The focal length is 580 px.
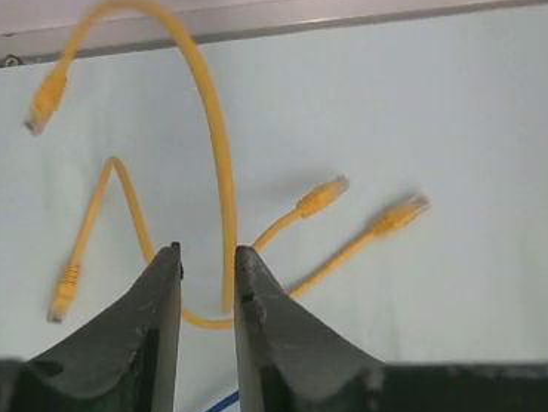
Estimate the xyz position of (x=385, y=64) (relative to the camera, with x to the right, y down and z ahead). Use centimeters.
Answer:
(8.2, -10.5, 43.6)

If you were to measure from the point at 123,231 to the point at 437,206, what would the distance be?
0.228 m

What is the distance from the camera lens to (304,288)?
416 mm

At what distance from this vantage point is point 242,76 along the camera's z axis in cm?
43.5

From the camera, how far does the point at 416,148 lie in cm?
42.9

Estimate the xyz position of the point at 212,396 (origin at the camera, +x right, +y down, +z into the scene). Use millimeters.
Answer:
(-44, 135, 411)

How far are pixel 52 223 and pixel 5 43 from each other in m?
0.150

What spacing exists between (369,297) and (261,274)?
0.312m

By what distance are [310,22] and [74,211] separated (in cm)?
22.8

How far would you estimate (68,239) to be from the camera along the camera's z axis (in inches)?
16.68

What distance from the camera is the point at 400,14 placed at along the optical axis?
1.446 ft

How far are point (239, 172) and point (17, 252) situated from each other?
0.590 ft

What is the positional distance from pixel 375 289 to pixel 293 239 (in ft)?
0.219

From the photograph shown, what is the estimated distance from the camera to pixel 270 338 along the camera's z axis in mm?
87

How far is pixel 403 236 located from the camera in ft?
1.388

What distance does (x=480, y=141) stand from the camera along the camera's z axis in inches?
16.90

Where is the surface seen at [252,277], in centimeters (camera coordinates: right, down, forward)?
(-0.4, 1.4, 11.7)

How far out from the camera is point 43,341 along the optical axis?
1.367 ft
